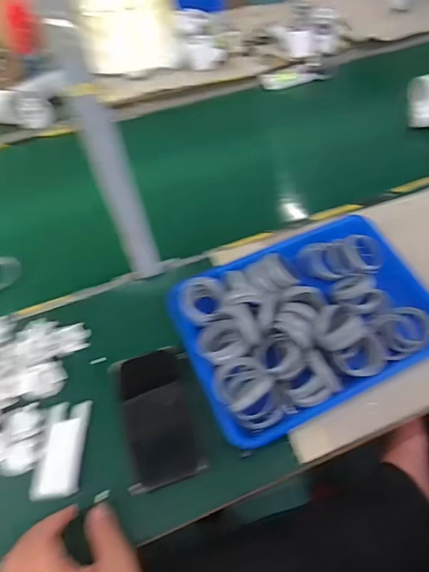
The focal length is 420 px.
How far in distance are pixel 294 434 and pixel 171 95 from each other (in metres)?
0.807

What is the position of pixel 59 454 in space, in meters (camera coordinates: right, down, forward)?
(-0.178, 0.197, 0.510)

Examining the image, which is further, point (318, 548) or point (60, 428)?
point (318, 548)

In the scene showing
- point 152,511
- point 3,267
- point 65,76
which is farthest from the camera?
point 65,76

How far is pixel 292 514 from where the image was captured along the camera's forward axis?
633 mm

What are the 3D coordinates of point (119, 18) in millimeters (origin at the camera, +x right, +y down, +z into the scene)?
(-76, -220, 356)

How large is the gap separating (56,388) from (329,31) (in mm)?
1020

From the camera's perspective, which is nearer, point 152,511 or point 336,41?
point 152,511

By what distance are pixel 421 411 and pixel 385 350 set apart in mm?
88

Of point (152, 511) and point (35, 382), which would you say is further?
point (35, 382)

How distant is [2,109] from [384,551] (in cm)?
102.2

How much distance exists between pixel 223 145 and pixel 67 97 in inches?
15.29

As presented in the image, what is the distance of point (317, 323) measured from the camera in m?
0.535

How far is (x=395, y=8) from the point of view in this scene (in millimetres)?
1155

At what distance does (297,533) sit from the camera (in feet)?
2.047

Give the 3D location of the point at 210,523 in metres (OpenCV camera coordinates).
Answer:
(-0.004, 0.382, 0.677)

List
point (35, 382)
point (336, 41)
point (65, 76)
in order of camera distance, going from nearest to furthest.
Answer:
point (35, 382), point (65, 76), point (336, 41)

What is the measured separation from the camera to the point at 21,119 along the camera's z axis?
0.889 meters

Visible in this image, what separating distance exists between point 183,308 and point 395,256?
0.333 meters

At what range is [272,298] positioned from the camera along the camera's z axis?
0.552 metres

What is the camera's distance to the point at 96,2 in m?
0.349

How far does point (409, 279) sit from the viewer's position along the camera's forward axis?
1.975 ft

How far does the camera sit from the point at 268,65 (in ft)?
3.156
